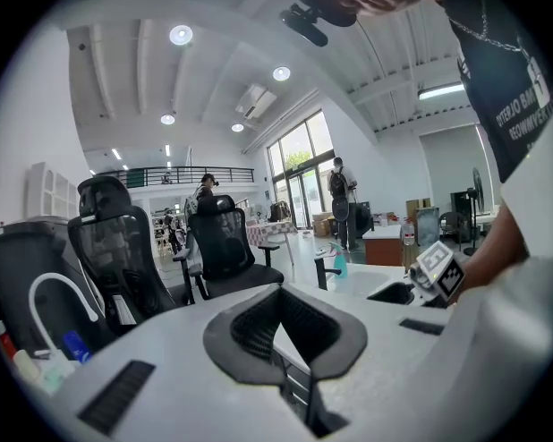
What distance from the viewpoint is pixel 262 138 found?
5.76 metres

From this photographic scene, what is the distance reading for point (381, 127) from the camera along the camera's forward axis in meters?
2.54

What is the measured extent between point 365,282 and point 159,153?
331.79 inches

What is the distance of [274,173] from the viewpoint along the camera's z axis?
649.2cm

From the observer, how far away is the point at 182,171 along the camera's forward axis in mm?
5050

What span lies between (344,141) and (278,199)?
3885mm

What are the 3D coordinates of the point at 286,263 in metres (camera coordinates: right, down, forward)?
(0.196, 0.816, 2.517)

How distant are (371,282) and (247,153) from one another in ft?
26.05

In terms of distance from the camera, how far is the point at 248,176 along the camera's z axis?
6956 mm

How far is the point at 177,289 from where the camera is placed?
0.81 m

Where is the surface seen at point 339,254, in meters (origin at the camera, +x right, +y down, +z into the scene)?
(0.371, 0.199, 0.741)

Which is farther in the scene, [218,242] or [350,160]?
[350,160]

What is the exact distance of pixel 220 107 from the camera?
4.51 meters

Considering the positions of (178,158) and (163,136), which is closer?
(163,136)

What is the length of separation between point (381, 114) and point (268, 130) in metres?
4.50

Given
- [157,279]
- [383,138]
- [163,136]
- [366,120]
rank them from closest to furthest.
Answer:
[157,279] < [366,120] < [383,138] < [163,136]

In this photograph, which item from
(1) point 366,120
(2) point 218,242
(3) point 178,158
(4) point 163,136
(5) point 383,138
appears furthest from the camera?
(3) point 178,158

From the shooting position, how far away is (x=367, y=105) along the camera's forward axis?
178.2 cm

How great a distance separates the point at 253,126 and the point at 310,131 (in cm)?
262.5

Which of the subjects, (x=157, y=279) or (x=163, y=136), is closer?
(x=157, y=279)

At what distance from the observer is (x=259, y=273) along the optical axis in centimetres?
102.3

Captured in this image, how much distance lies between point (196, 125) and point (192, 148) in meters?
1.21

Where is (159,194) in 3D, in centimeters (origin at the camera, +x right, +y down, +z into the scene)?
(-466.8, -103.3, 435.9)
